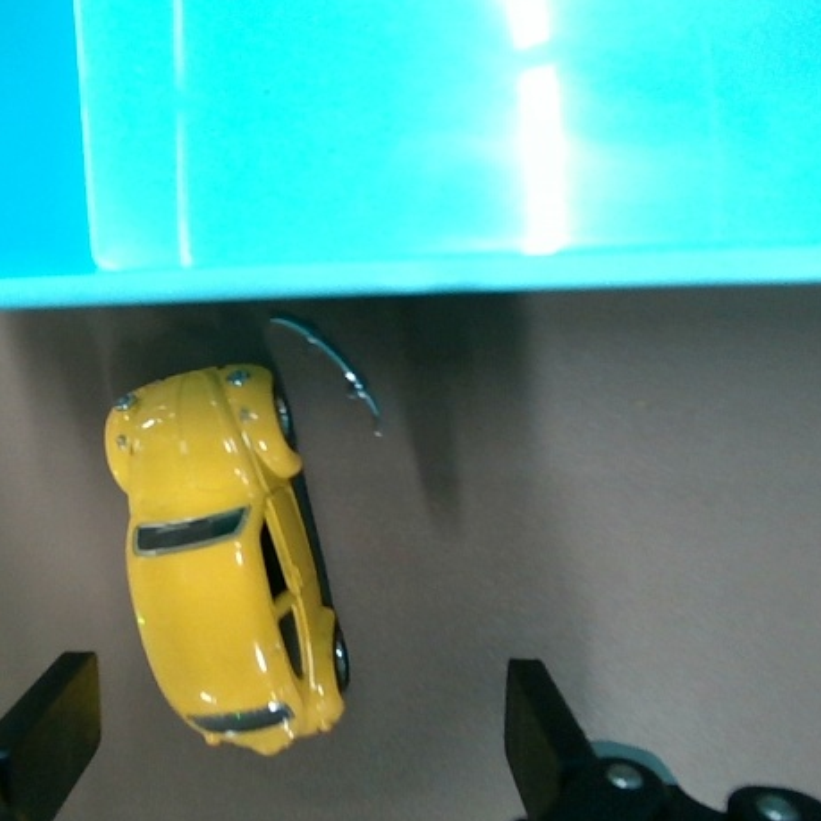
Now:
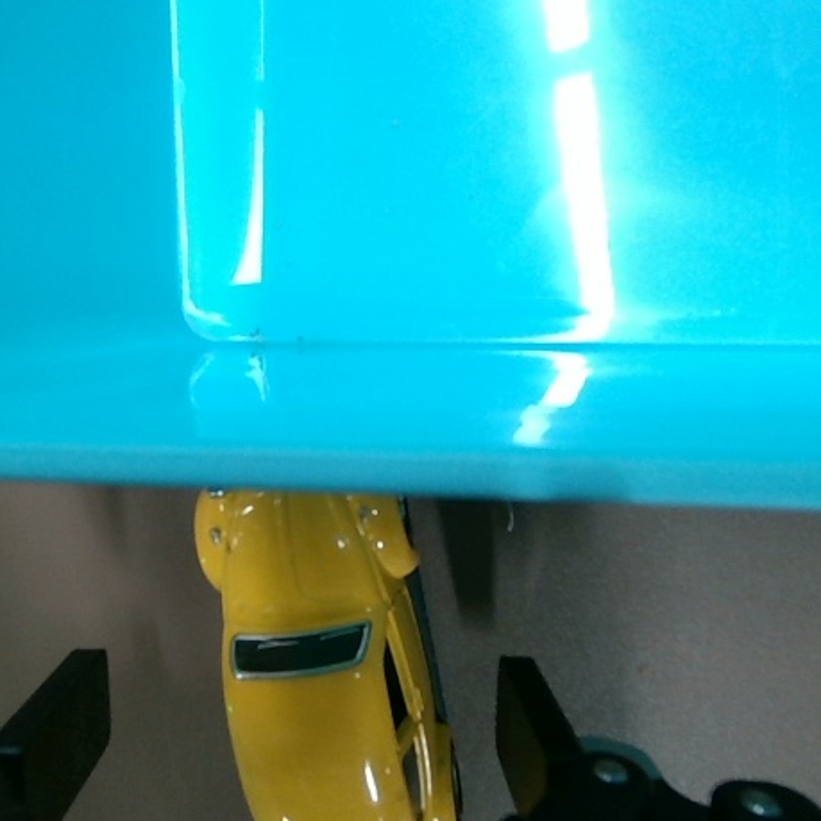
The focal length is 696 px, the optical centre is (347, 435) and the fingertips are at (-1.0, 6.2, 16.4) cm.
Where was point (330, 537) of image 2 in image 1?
[216, 439]
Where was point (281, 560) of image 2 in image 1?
[175, 460]
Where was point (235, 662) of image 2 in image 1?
[137, 545]
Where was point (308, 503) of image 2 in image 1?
[197, 414]
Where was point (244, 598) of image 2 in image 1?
[145, 492]
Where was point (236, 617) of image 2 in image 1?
[139, 510]
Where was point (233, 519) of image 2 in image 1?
[136, 429]
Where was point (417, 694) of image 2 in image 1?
[296, 572]
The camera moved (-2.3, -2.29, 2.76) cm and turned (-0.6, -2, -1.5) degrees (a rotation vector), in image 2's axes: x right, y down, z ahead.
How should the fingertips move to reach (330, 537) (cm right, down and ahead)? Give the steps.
Same point in image 1: (216, 439)
Lens distortion: small
Without the rotation = (216, 439) rotated by (0.6, 2, 1.5) degrees = (241, 429)
Parallax in y = 429 - 537 = -108 px
Pixels from centre = 429 - 435 = -6 px
Depth = (focal length * move down - pixels from centre * move ahead) / parallax = (696 * (-2.29) - (-6) * 2.76) / (-108) = (-1593.84 - (-16.56)) / (-108) = -1577.28 / (-108) = 14.6 cm
Right of the camera = (x - centre x) * depth / focal length = (330 - 347) * 14.6 / 696 = -0.4 cm
Down from the camera = (y - centre y) * depth / focal length = (537 - 435) * 14.6 / 696 = 2.1 cm
Offset = (right, down, depth) - fingertips = (-0.4, 2.1, 14.6) - (-1.0, 6.2, 16.4) = (0.6, -4.1, -1.8) cm
Between the fingers? no
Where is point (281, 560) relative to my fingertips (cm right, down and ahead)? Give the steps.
Same point in image 1: (175, 460)
Lens distortion: small
Without the rotation = (175, 460) rotated by (0.6, 2, 1.5) degrees = (200, 448)
Parallax in y = 448 - 560 = -112 px
Pixels from centre = 448 - 435 = 13 px
Depth = (focal length * move down - pixels from centre * move ahead) / parallax = (696 * (-2.29) - 13 * 2.76) / (-112) = (-1593.84 - 35.88) / (-112) = -1629.72 / (-112) = 14.6 cm
Right of the camera = (x - centre x) * depth / focal length = (281 - 347) * 14.6 / 696 = -1.4 cm
Down from the camera = (y - centre y) * depth / focal length = (560 - 435) * 14.6 / 696 = 2.6 cm
Offset = (right, down, depth) - fingertips = (-1.4, 2.6, 14.6) - (-1.0, 6.2, 16.4) = (-0.4, -3.6, -1.8) cm
Between the fingers? no
